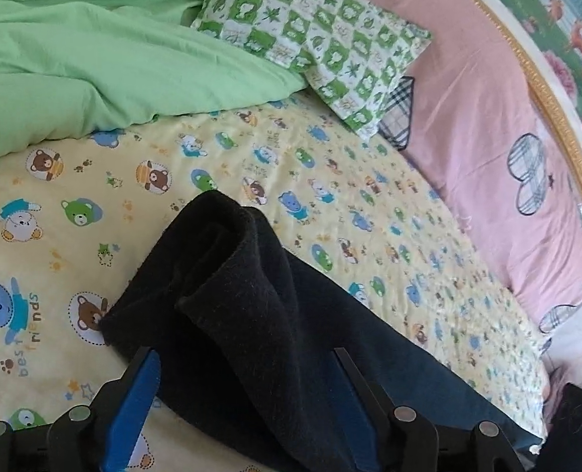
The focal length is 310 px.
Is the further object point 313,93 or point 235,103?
point 313,93

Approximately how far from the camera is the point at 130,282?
0.534ft

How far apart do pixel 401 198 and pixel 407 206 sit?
0.055 ft

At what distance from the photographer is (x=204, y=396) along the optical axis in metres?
0.146

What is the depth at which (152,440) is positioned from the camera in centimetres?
12.3

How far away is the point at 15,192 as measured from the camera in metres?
0.140

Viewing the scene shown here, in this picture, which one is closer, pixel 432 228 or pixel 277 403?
pixel 277 403

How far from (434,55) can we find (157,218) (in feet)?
1.799

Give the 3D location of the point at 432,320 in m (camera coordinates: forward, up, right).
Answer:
(0.389, -0.110, 0.201)

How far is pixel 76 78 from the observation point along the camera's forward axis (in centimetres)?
17.4

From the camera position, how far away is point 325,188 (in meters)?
0.378

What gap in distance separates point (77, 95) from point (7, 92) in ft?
0.192

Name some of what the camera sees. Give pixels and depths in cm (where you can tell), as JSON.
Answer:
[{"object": "gold-framed landscape painting", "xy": [575, 36]}, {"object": "green-and-white checked pillow", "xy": [314, 41], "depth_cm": 37.2}]

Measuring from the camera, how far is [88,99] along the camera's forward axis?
0.186 metres

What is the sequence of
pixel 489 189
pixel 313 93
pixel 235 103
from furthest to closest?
pixel 489 189
pixel 313 93
pixel 235 103

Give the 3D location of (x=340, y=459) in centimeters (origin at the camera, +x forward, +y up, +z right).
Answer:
(16.0, -14.1, 3.8)

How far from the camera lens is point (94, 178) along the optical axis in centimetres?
19.1

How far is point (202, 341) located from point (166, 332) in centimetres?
2.0
